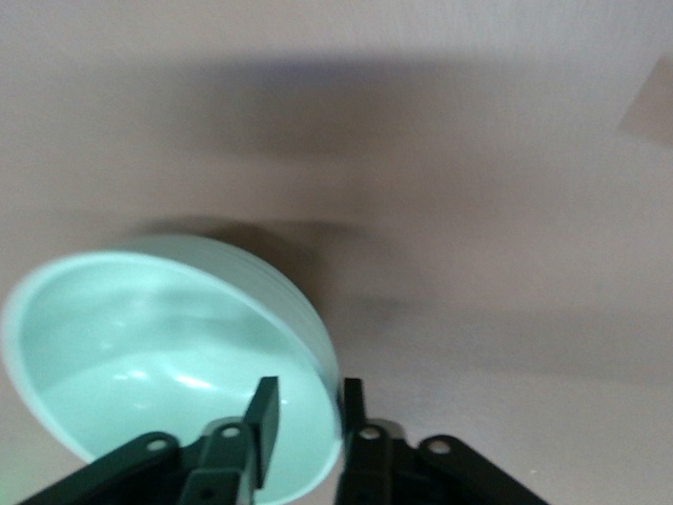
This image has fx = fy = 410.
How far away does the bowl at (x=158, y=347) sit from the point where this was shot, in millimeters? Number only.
204
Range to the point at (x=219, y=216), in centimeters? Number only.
18.0
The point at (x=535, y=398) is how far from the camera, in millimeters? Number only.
201
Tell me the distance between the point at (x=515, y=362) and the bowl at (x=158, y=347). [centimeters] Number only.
17.6
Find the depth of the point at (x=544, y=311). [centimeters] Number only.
17.8
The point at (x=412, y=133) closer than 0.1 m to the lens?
no
